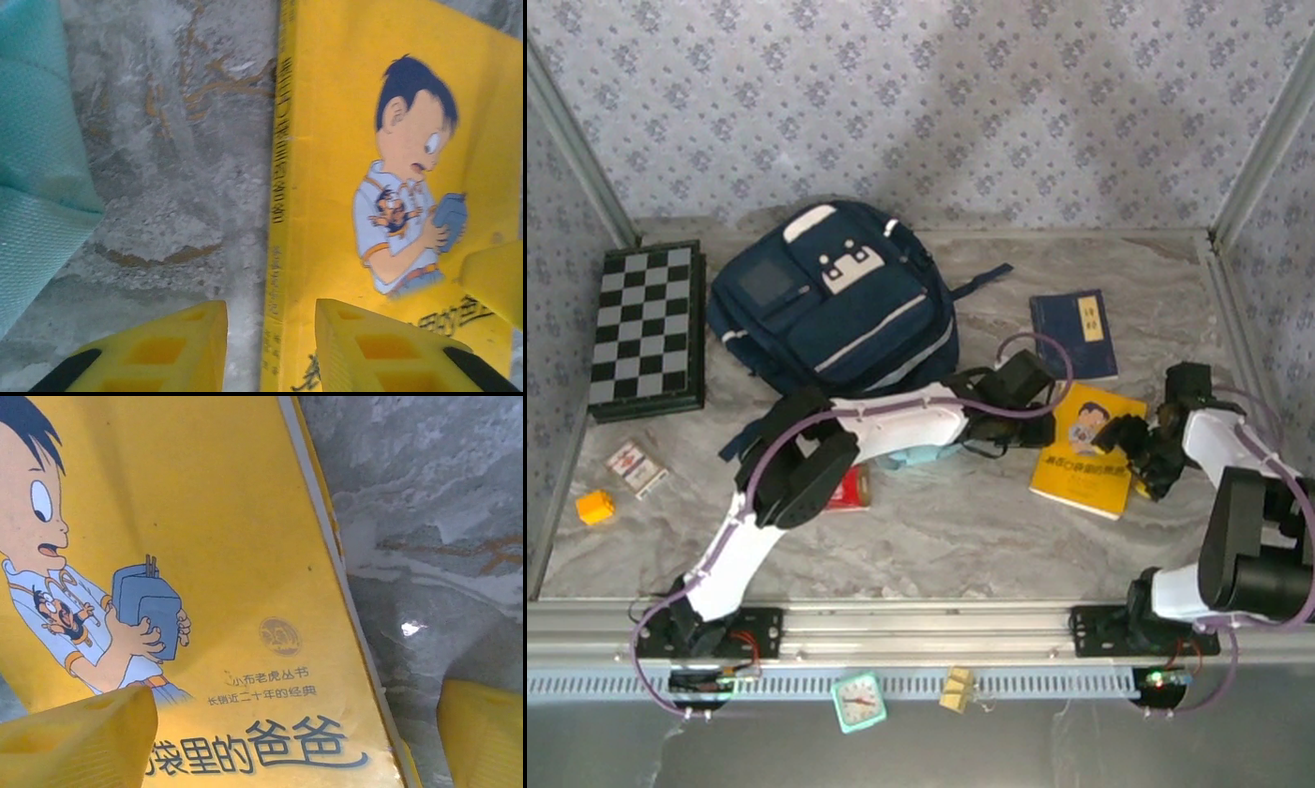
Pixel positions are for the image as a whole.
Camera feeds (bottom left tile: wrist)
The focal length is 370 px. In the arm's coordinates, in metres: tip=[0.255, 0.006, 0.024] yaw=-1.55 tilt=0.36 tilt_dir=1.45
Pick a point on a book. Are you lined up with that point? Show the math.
Book: at (178, 478)
Spot straight below the gripper: (296, 701)
Offset right in the image ≈ -0.021 m
Offset up in the image ≈ 0.056 m
Image right, in the arm's axes = (cos(yaw), sin(yaw)) = (cos(-1.55), sin(-1.55)) = (0.021, -1.000)
Image up, in the arm's axes = (-sin(yaw), cos(yaw)) = (1.000, 0.021)
Move = offset right · image right + offset up · image up = -0.021 · (0.021, -1.000) + 0.056 · (1.000, 0.021) = (0.056, 0.022) m
Target = tip + move = (0.255, 0.006) + (0.056, 0.022) = (0.311, 0.028) m
Distance to move = √(0.056² + 0.022²) = 0.060 m
Lined up (within 0.02 m)? 0.060 ≥ 0.02, so no
